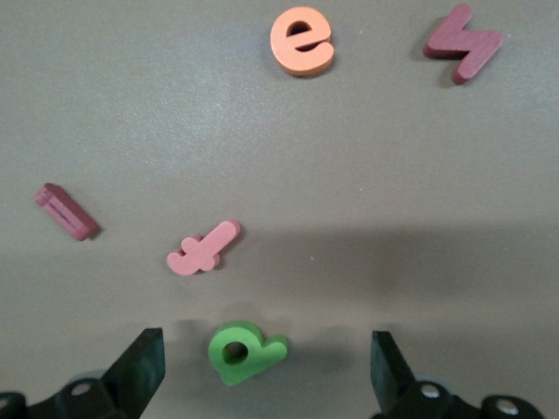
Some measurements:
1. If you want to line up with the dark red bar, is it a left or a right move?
Left, as far as I can tell.
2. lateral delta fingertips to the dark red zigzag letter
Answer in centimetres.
7.9 cm right, roughly.
